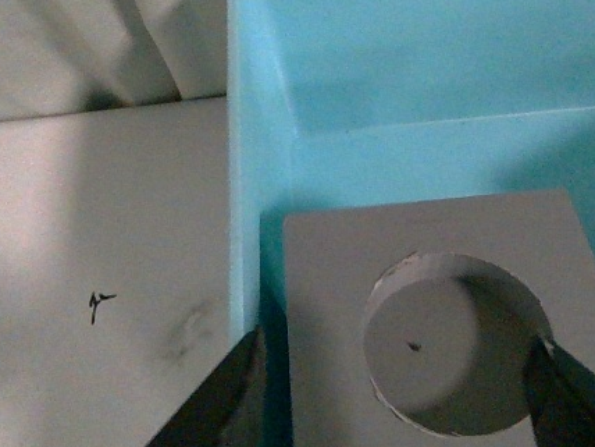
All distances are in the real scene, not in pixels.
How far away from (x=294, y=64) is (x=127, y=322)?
0.447 ft

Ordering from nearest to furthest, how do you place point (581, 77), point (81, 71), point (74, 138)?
point (581, 77)
point (81, 71)
point (74, 138)

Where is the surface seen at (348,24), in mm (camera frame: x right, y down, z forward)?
(21, -82, 228)

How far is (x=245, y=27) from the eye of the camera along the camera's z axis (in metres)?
0.20

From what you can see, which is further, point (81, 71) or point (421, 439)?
point (81, 71)

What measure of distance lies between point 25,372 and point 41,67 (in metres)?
0.14

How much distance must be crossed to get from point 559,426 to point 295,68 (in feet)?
0.64

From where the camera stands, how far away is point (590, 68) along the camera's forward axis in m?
0.26

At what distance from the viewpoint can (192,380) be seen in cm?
23.8

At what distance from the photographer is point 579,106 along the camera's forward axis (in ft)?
0.92

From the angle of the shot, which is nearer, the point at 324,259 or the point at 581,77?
the point at 324,259

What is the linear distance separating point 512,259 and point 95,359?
18.0 centimetres

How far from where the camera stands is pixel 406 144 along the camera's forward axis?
27.9 cm

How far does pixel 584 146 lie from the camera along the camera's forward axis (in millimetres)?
271

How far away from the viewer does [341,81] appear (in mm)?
254

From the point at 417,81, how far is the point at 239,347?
0.20 meters

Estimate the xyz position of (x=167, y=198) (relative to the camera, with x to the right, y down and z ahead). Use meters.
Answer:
(-0.064, -0.012, 0.281)

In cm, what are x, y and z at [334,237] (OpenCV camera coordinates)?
(1.2, 0.4, 17.7)

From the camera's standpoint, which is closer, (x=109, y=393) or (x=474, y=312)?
(x=474, y=312)

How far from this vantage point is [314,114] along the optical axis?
27.3cm

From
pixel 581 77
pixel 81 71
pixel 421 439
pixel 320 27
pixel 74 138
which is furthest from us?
pixel 74 138

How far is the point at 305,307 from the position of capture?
0.550 feet

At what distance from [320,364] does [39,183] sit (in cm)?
20.3
